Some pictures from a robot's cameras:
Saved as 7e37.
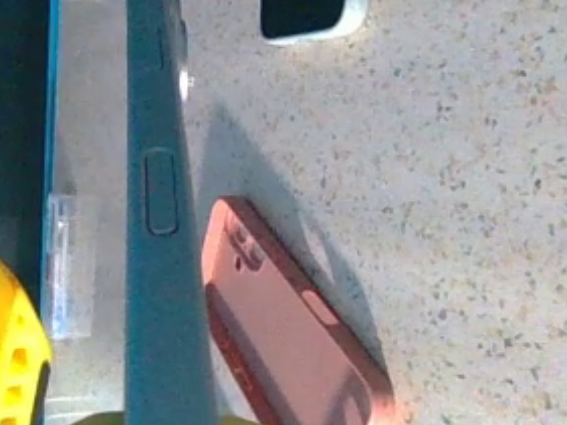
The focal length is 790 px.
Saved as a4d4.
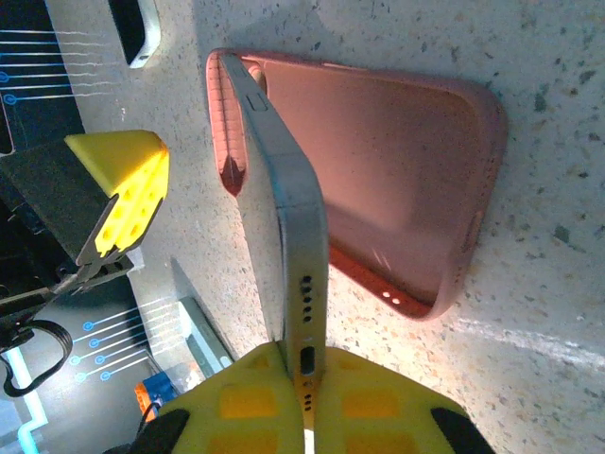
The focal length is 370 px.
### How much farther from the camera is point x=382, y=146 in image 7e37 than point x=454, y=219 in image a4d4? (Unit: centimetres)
20.4

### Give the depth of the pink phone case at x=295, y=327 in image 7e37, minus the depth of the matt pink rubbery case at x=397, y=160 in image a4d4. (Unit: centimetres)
24.4

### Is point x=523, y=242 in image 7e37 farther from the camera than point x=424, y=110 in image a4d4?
yes

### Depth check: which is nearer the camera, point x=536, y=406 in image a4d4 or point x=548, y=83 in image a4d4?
point x=548, y=83 in image a4d4

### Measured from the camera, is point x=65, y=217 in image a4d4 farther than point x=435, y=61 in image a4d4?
yes

